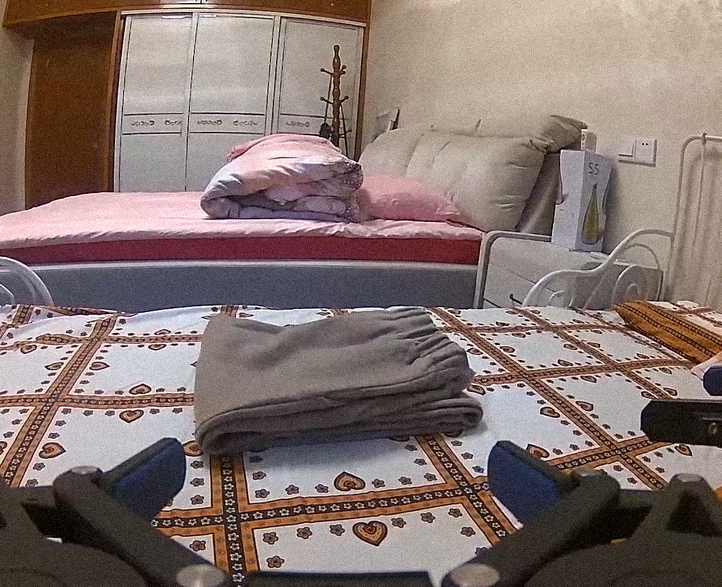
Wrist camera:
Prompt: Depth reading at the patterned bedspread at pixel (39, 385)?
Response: 45.0 cm

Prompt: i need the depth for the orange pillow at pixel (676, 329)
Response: 83.9 cm

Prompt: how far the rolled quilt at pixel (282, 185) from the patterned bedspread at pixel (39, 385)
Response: 115.8 cm

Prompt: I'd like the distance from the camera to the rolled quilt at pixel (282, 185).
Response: 150.4 cm

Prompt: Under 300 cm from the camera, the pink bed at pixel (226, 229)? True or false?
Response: true

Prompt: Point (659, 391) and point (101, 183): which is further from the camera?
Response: point (101, 183)

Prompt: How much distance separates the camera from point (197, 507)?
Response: 31.1 cm

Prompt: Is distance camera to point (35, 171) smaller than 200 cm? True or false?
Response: false

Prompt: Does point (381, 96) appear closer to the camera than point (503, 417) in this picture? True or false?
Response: false

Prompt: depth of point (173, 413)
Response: 44.2 cm

